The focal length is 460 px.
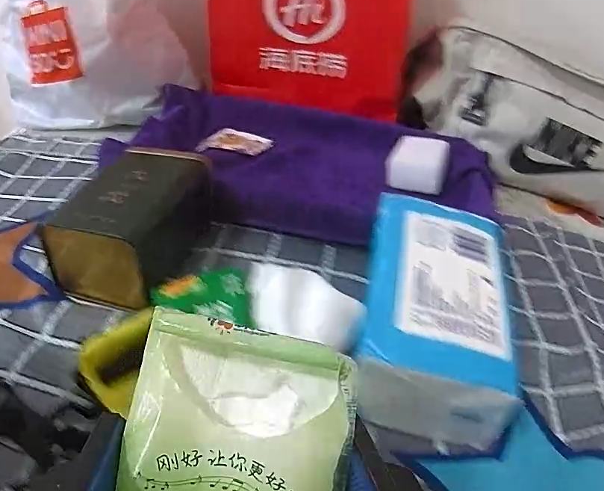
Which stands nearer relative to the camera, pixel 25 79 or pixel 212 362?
pixel 212 362

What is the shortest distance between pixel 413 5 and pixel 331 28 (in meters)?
0.16

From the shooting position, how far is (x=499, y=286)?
26.2cm

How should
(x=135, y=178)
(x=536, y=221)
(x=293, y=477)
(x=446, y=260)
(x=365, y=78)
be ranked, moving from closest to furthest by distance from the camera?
(x=293, y=477), (x=446, y=260), (x=135, y=178), (x=536, y=221), (x=365, y=78)

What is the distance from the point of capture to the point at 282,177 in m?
0.44

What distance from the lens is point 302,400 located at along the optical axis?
9.9 centimetres

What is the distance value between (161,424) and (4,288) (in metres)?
0.27

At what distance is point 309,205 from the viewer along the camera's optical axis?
1.162ft

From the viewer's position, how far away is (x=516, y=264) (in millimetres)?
381

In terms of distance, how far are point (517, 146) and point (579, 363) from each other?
0.911 feet

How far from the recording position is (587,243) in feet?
1.43

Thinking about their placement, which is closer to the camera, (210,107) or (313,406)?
(313,406)

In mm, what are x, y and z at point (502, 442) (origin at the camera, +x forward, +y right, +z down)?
(235, 123, 110)

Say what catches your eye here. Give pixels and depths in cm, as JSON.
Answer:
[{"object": "white Miniso bag", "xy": [79, 20], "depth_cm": 40.8}, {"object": "blue tissue pack", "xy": [443, 320], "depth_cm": 23.2}, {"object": "grey Nike bag", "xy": [548, 134], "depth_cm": 46.2}, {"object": "red paper bag", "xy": [308, 15], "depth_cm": 46.5}, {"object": "light green tissue pack", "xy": [232, 470], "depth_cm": 8.8}, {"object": "purple cloth", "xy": [311, 170], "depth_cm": 46.1}]

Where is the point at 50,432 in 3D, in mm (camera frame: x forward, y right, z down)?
(185, -121, 89)

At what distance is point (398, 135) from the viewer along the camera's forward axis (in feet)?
1.66

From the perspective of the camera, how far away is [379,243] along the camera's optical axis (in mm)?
284

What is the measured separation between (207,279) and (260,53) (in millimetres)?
343
